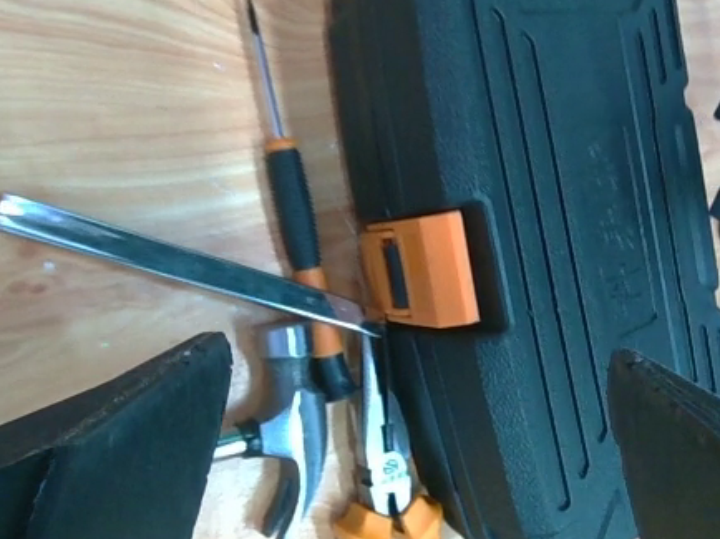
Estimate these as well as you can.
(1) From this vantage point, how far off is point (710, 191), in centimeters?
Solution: 37.6
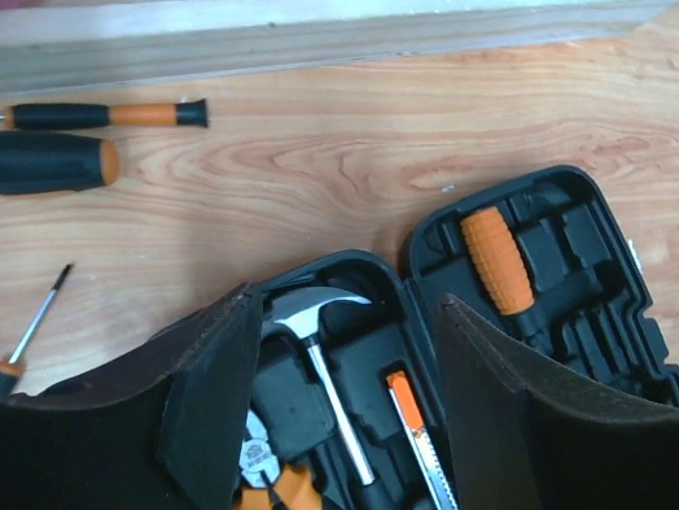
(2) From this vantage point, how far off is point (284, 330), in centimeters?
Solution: 25.4
